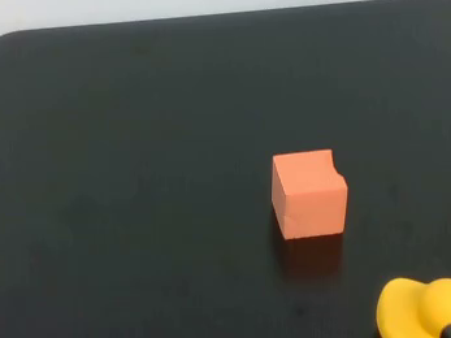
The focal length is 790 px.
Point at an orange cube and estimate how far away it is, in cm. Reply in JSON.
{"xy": [309, 190], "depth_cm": 47.2}
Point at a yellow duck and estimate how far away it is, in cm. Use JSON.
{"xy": [413, 308], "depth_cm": 41.2}
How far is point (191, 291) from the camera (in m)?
0.454
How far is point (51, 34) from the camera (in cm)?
69.7
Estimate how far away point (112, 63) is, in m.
0.656
